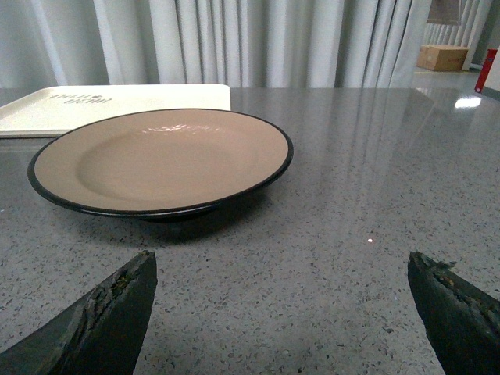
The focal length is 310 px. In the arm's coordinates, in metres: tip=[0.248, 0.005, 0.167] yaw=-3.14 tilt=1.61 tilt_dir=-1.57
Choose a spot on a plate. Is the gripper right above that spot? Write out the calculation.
Plate: at (169, 163)
Spot straight below the gripper: below the picture
Gap right in the picture ≈ -0.095 m
Gap up in the picture ≈ 0.221 m
Picture right, in the arm's axes = (cos(yaw), sin(yaw)) = (cos(-3.14), sin(-3.14)) = (-1.000, -0.002)
Picture up, in the arm's axes = (-sin(yaw), cos(yaw)) = (0.002, -1.000)
Move = gap right · picture right + gap up · picture up = -0.095 · (-1.000, -0.002) + 0.221 · (0.002, -1.000) = (0.095, -0.221) m
Target = tip + move = (0.248, 0.005) + (0.095, -0.221) = (0.343, -0.216) m
Distance to move = √(0.095² + (-0.221)²) = 0.241 m
Lined up (within 0.02 m)? 0.241 ≥ 0.02, so no
